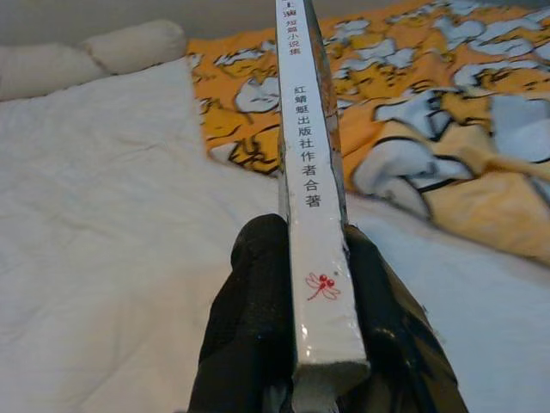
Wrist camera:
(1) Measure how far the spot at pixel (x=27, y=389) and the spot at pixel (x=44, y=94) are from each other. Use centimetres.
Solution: around 94.4 cm
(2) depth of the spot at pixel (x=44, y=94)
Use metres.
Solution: around 0.982 m
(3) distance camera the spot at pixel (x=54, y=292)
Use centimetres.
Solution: around 37.7 cm
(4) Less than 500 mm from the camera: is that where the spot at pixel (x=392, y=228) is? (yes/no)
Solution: yes
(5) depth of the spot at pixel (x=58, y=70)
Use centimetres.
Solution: around 98.3 cm
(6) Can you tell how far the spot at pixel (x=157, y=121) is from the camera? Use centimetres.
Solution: around 70.0 cm
